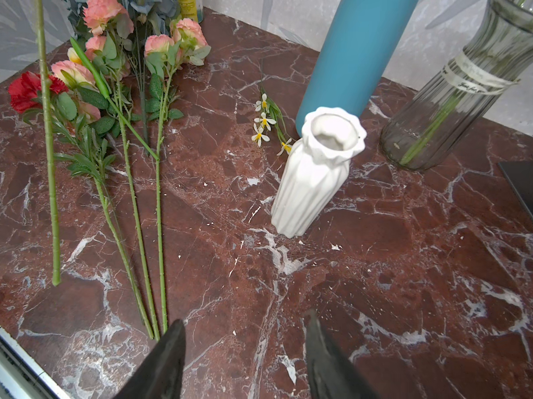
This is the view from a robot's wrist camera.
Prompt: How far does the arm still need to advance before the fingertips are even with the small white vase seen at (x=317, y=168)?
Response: about 5 in

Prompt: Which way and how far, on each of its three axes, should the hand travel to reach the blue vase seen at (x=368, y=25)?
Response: 5 in to the right / 5 in up / 9 in forward

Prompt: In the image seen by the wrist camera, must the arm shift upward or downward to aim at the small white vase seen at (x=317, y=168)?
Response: up

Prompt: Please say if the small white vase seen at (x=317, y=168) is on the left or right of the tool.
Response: right

